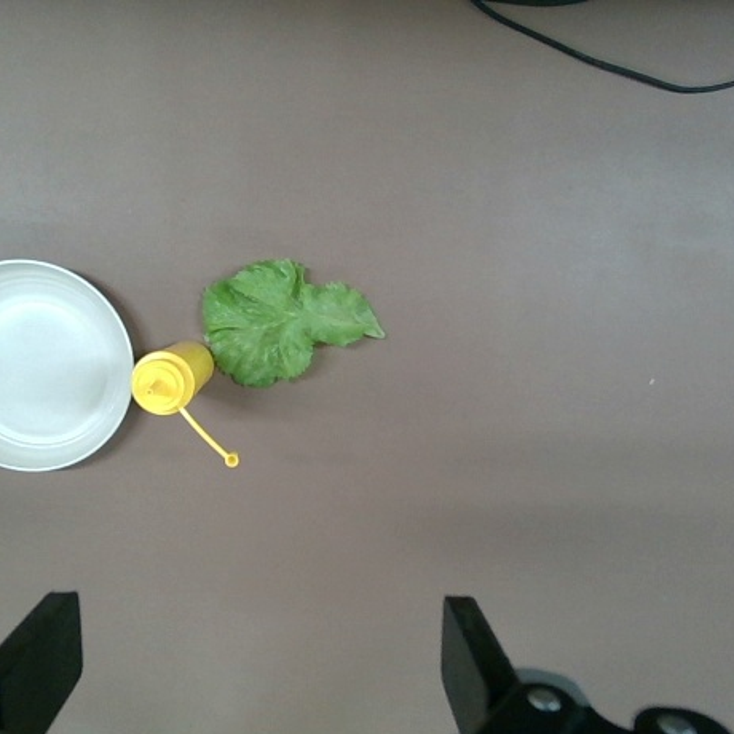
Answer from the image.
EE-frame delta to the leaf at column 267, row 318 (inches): left by 0.9; up by 2.9; forward by 16.9
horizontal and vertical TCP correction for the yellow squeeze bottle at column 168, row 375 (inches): left by 3.5; up by 1.3
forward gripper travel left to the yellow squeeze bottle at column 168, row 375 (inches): 11.5
